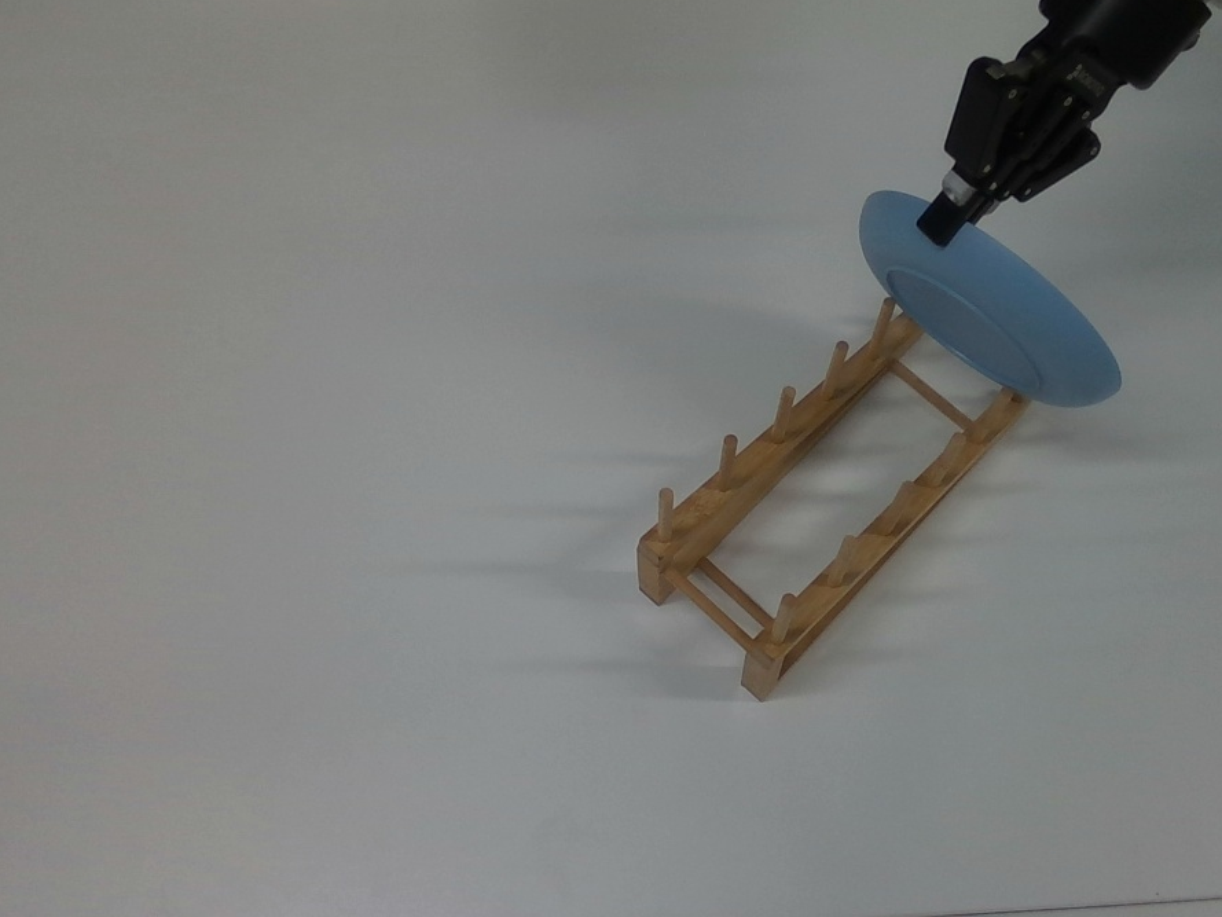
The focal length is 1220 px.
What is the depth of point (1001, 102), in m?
0.62
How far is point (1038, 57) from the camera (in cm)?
63.1
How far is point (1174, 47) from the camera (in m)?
0.63
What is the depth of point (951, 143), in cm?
66.2
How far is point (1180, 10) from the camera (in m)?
0.61
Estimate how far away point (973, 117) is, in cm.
64.0
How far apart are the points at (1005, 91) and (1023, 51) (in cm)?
3.3
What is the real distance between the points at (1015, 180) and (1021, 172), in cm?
0.6
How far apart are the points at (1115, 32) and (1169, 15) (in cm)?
2.7
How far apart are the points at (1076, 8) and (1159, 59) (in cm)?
5.1
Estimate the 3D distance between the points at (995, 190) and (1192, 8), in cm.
13.3
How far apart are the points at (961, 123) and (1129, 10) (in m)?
0.10
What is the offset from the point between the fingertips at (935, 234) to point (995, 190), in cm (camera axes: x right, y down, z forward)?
3.1, -2.2, -1.5
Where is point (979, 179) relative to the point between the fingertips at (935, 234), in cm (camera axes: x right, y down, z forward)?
1.8, -2.5, -3.1
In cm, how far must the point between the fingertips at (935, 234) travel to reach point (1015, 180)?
5.2
